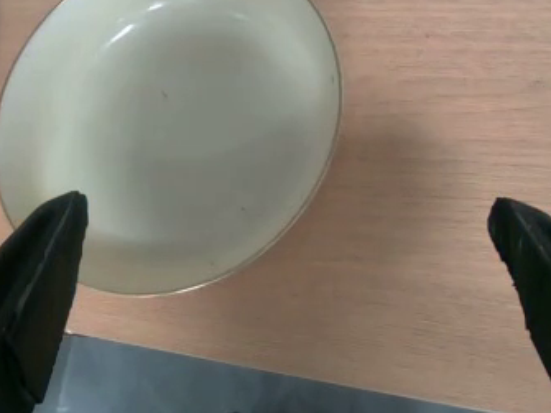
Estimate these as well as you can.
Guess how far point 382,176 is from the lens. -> 23.2 centimetres
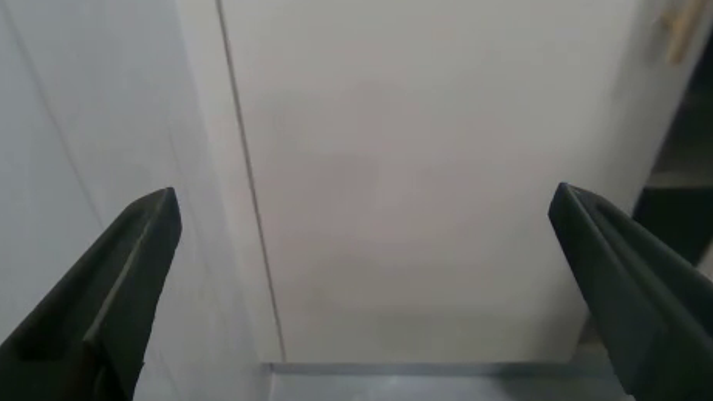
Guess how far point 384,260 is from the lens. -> 54.6 centimetres
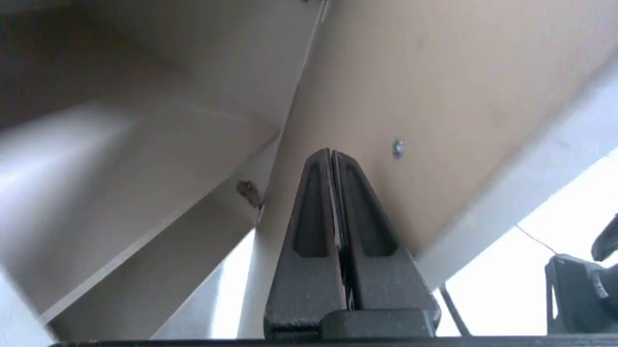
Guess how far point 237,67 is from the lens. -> 46.0 centimetres
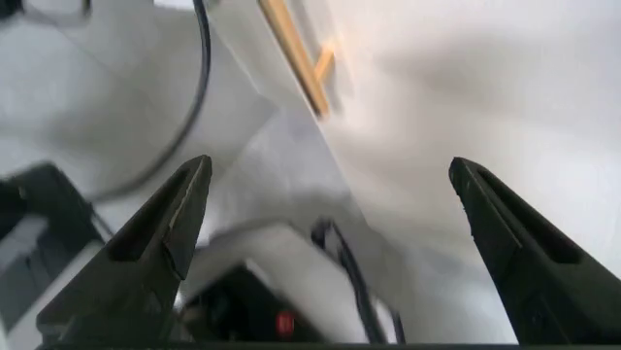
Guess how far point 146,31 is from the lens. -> 54.7 centimetres
